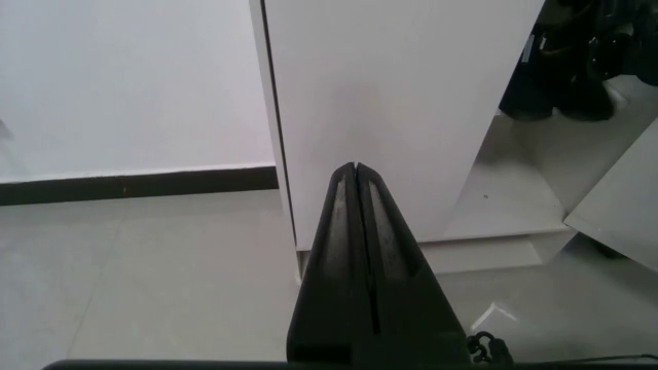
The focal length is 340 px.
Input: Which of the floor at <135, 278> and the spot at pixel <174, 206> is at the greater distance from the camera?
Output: The spot at pixel <174, 206>.
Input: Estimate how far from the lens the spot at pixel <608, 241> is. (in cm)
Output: Roughly 58.8 cm from the viewpoint.
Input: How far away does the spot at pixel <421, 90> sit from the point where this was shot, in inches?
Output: Maybe 14.6 in.
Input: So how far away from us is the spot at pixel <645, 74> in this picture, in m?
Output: It's 0.362 m away.
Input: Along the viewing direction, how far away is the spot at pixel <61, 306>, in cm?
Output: Roughly 66.5 cm from the viewpoint.
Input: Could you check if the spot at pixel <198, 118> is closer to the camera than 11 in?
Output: No.
